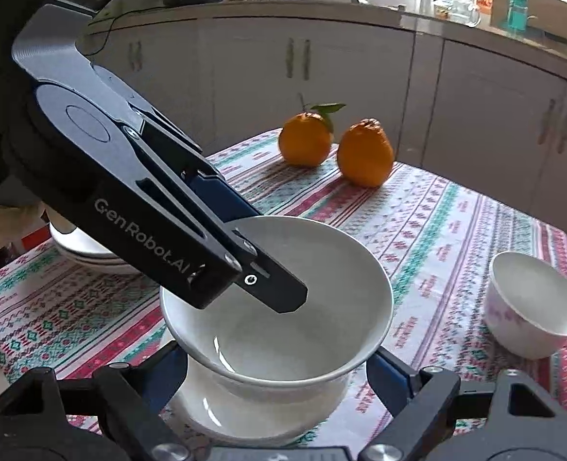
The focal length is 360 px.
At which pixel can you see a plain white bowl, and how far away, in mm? [286, 344], 177 mm
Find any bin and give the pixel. no bin in view
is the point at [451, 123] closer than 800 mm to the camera no
